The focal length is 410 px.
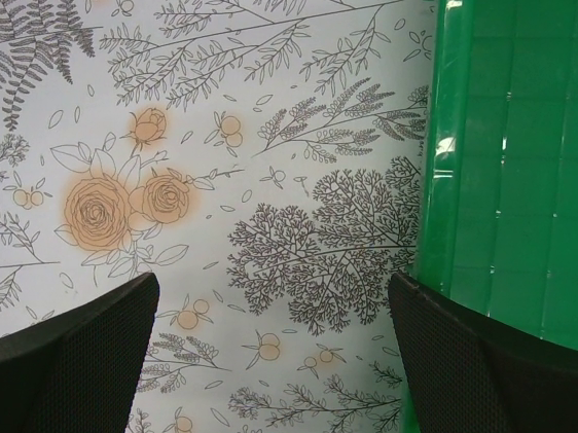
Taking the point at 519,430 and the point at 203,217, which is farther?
the point at 203,217

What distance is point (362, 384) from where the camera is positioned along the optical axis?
0.681 feet

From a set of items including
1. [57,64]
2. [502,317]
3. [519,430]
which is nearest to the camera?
[519,430]

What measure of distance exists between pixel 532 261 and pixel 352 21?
0.146m

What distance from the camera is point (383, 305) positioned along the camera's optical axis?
205 millimetres

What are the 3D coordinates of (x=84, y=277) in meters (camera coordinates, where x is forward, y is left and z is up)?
(0.222, 0.115, -0.034)

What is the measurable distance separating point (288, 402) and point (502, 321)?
116 mm

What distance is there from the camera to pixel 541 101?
192 millimetres

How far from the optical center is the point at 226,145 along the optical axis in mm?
211

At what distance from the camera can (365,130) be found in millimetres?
203

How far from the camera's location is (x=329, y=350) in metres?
0.209

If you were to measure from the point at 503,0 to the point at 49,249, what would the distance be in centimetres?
26.6

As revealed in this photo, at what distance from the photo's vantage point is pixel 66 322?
3.71 inches

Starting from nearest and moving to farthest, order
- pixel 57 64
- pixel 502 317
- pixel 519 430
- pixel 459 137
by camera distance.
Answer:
pixel 519 430
pixel 459 137
pixel 502 317
pixel 57 64

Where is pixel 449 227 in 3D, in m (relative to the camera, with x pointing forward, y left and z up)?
(0.140, -0.055, -0.004)

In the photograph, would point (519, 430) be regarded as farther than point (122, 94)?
No

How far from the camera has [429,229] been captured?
0.141 m

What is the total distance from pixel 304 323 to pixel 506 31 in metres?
0.171

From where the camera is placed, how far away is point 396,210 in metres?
0.203

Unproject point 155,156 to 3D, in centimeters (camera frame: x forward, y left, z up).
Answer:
(21.5, 7.1, 3.2)

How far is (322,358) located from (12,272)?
0.184m

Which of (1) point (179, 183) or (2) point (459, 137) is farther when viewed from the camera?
(1) point (179, 183)

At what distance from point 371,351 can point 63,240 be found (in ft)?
0.591
